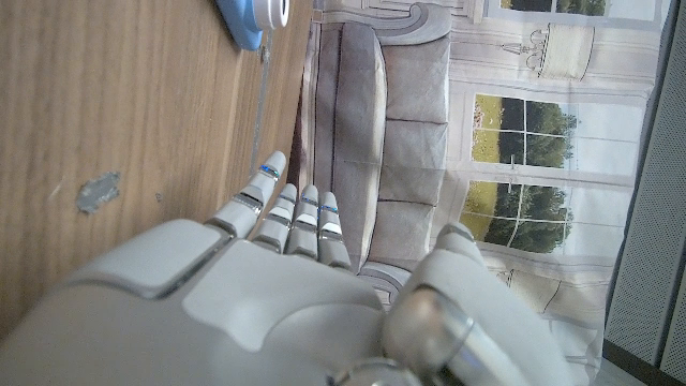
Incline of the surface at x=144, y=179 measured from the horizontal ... 0 degrees
